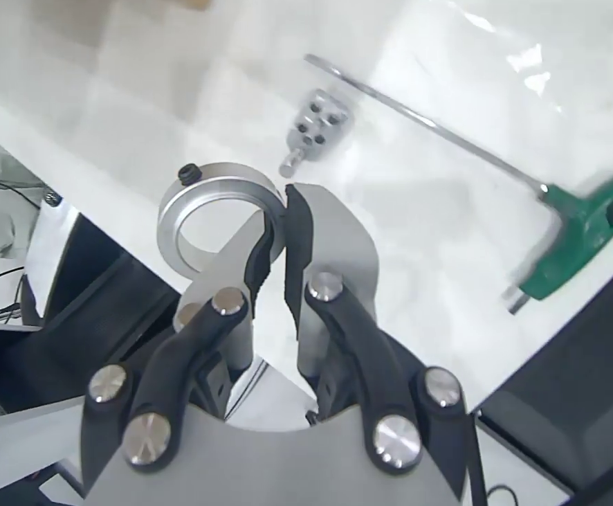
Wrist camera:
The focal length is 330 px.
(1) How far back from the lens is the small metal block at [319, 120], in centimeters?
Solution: 18.5 centimeters
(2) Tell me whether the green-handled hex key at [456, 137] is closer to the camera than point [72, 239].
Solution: Yes
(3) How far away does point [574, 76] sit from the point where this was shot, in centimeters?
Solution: 15.5 centimeters
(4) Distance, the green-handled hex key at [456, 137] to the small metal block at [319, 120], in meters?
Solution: 0.078 meters
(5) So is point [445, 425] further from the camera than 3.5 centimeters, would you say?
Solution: Yes
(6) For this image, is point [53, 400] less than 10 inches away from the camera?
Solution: No
